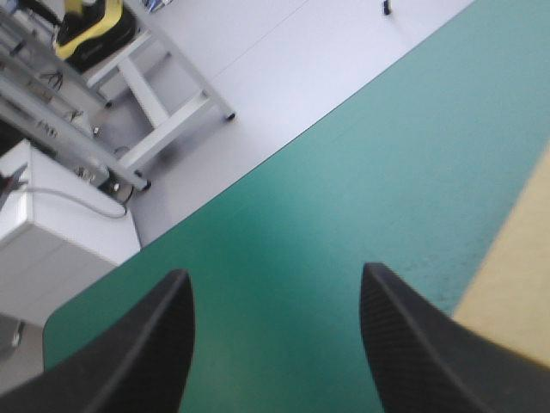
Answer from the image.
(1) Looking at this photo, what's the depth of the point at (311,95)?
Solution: Approx. 200.8 centimetres
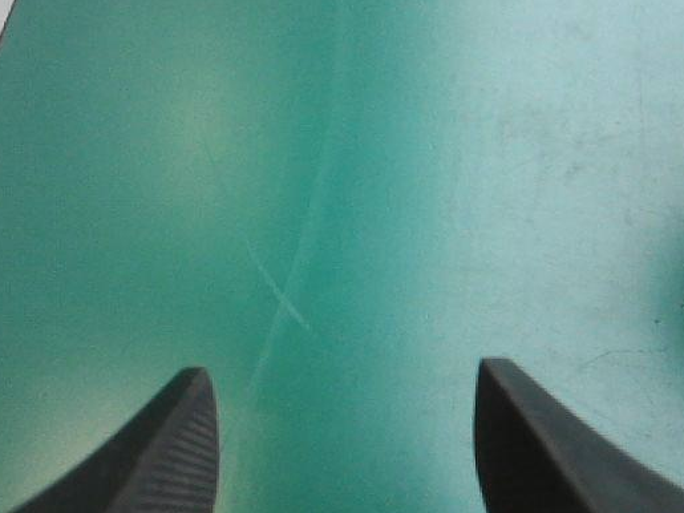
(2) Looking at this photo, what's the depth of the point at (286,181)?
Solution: Approx. 32.5 centimetres
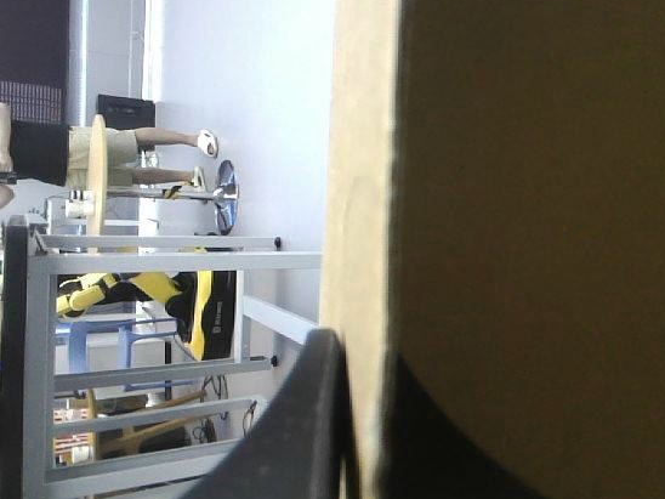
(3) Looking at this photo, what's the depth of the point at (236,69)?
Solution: Approx. 346.8 centimetres
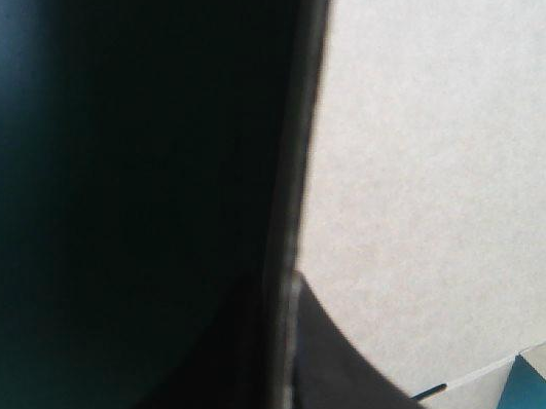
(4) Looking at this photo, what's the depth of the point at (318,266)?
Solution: Approx. 17.9 centimetres
